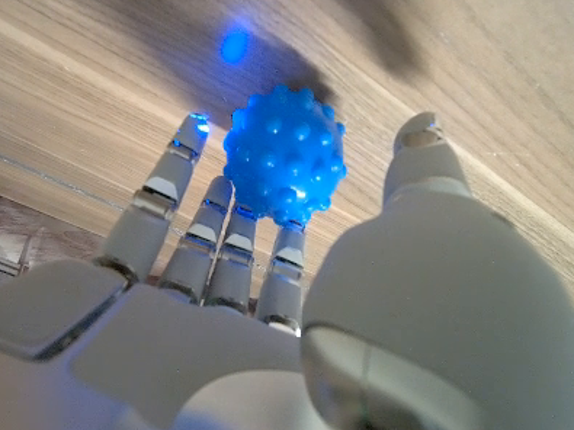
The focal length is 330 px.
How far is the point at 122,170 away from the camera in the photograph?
308 millimetres

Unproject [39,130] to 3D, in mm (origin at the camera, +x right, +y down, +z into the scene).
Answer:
(-223, -71, 275)

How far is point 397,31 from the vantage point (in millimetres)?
132

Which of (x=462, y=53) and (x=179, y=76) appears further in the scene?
(x=179, y=76)

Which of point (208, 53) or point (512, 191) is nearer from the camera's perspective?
point (208, 53)

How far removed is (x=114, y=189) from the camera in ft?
1.186

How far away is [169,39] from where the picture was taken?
158 mm

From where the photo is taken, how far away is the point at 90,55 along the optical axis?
18.0 centimetres

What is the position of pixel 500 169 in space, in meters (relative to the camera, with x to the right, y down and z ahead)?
(0.111, -0.022, 0.184)

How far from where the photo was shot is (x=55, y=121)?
25.5cm

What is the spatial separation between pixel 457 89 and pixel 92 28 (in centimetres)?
17.7

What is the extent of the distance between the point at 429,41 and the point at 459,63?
0.016 meters

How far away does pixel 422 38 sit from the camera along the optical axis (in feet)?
0.434

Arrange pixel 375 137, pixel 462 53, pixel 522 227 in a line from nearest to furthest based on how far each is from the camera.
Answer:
1. pixel 462 53
2. pixel 375 137
3. pixel 522 227

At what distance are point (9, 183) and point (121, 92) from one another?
1.338 feet

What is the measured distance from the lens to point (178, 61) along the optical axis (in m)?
0.170

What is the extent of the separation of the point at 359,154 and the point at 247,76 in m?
0.079
